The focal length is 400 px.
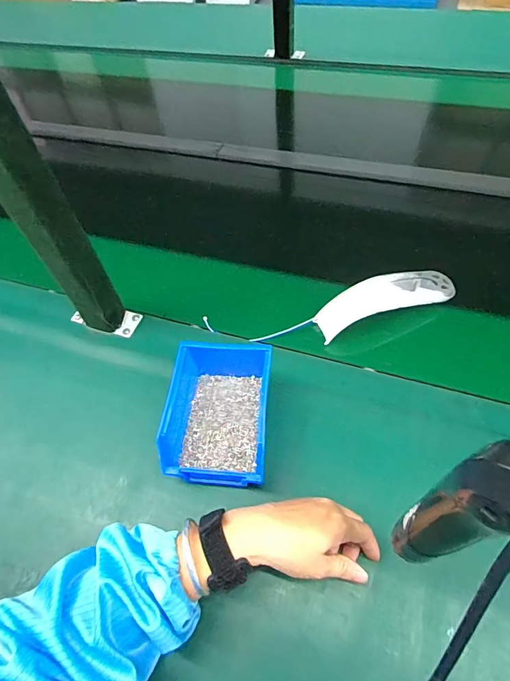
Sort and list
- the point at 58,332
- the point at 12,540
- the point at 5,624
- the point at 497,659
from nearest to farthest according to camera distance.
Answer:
the point at 5,624
the point at 497,659
the point at 12,540
the point at 58,332

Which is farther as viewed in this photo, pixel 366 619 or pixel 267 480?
pixel 267 480

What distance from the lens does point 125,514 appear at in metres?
0.43

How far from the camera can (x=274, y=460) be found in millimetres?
453

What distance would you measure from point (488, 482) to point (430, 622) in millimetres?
282

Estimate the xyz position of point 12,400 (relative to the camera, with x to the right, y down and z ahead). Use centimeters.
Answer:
(-31.3, 7.7, 51.7)

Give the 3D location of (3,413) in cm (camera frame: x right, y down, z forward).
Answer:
(-31.8, 9.3, 50.8)

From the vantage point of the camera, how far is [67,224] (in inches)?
16.88

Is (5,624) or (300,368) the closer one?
(5,624)

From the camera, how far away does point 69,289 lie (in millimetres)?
491

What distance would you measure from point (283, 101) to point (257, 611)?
44.86 inches

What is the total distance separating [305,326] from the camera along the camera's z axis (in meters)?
0.55

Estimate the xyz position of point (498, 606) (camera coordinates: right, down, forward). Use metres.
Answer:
(0.218, 0.238, 0.360)

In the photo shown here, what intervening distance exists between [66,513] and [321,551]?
27.7cm

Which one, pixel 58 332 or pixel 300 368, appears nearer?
pixel 300 368

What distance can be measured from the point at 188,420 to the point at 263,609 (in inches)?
7.82

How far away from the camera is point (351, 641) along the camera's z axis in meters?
0.35

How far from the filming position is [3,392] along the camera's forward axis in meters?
0.52

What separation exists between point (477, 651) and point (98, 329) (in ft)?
1.75

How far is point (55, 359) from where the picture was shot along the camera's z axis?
0.55 meters

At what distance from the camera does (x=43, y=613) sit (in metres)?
0.30

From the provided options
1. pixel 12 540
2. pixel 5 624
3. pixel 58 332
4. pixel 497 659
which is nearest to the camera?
pixel 5 624

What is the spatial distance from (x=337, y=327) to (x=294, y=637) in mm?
338
